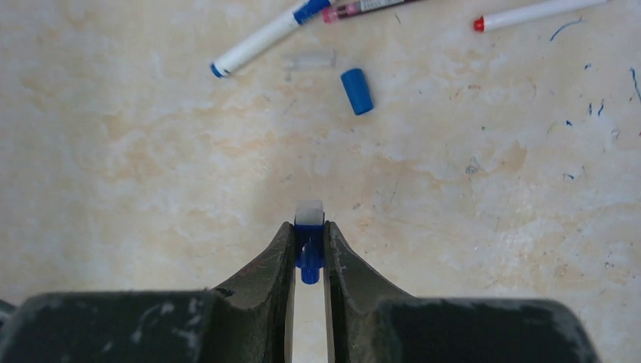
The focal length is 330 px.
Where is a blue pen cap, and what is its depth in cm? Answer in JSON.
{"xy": [354, 82], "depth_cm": 23.2}
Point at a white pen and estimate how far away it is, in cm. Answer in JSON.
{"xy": [515, 18], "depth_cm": 20.5}
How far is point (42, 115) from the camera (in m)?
0.351
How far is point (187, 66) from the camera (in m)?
0.289
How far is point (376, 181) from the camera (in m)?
0.247
